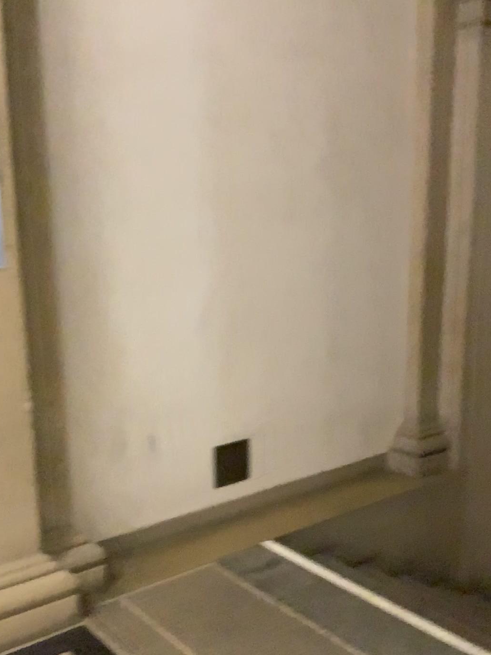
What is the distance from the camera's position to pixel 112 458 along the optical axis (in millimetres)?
3257

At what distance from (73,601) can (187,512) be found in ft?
2.68

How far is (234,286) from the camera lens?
11.6 ft

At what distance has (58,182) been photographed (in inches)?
117

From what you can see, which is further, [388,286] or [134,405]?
[388,286]

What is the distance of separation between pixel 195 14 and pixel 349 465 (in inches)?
93.7

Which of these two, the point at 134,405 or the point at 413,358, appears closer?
the point at 134,405

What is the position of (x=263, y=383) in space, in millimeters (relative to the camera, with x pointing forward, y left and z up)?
(3724, -86, -272)

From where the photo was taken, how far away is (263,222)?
3.60 meters

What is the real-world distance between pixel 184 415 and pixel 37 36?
1640 millimetres

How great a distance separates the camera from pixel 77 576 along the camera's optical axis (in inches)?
116

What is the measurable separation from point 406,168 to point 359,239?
491 mm

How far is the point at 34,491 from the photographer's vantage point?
2760mm

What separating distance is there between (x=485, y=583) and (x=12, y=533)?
3141mm

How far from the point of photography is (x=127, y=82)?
3.09m

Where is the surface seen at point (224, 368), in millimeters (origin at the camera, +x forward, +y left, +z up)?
(3564, 101, -193)

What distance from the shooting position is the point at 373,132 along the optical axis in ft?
13.0

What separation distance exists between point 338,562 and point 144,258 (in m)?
1.73

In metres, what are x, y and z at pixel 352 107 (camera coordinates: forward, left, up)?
(3.85, -0.53, 1.09)

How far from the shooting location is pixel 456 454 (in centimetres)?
431
